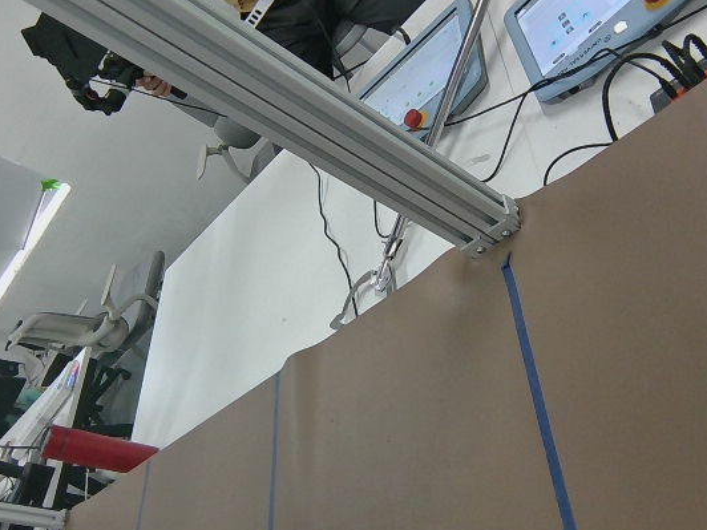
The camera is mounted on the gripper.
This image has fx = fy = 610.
How much distance separates the camera from point (626, 247)? Round it. Answer in a sentence.
It's 49 centimeters away.
Could you tell me how far apart point (686, 460) and point (394, 97) really are? Round it. Tell me briefly.
Close to 79 centimeters.
Could you check if point (686, 460) is closer to the camera than 55 centimeters?
yes
Which has the larger distance to the camera, point (699, 104) or point (417, 284)? Answer in a sentence.
Point (417, 284) is further.
I wonder if point (394, 97) is further away from the camera than point (48, 324).
no
From where this photo was taken, how far away is point (320, 106)? Round it. Answer in a sentence.
Its depth is about 47 centimeters.
